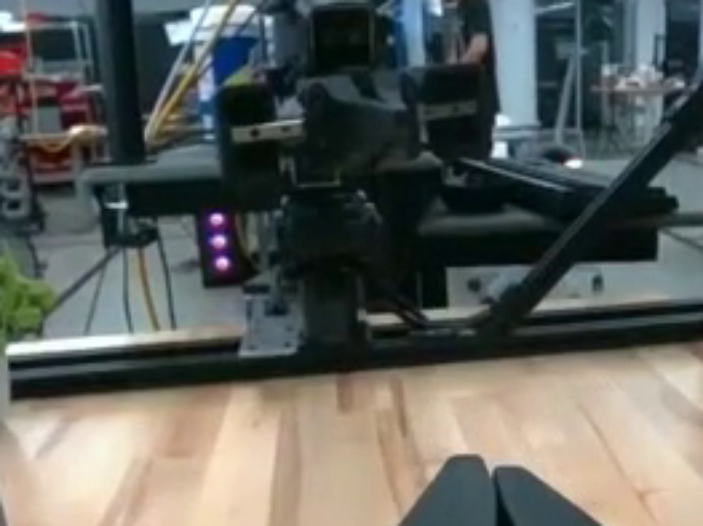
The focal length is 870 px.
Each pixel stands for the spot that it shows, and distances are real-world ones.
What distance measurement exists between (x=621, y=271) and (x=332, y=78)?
1.426ft

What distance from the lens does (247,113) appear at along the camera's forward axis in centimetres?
57.3

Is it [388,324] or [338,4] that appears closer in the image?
[338,4]

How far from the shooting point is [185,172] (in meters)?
1.136

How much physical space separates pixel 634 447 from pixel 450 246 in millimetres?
529

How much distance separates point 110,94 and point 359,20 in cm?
70.4

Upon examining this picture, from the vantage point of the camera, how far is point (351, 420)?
0.645m

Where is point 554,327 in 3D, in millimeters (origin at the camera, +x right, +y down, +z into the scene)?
(183, 58, 764)

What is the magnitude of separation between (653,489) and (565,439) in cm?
8.7

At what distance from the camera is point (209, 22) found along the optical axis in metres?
1.405

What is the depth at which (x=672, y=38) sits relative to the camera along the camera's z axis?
3963mm

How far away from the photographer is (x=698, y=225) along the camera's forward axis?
0.794 metres

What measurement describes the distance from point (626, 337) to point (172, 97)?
0.850 metres

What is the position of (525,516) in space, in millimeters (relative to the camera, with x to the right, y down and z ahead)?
(18, 26, 85)

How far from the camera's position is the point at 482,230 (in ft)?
3.482

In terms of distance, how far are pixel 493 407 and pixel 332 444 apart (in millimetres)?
128

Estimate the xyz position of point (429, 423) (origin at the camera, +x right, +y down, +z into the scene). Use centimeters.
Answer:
(5.8, 11.8, 62.6)

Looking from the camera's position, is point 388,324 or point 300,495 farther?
point 388,324

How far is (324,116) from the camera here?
57.8 cm

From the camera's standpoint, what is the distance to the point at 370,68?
1.947ft

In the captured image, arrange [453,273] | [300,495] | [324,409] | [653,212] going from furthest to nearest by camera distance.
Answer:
1. [453,273]
2. [653,212]
3. [324,409]
4. [300,495]

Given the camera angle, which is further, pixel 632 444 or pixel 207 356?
pixel 207 356

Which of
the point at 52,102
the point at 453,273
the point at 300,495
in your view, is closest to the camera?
the point at 300,495
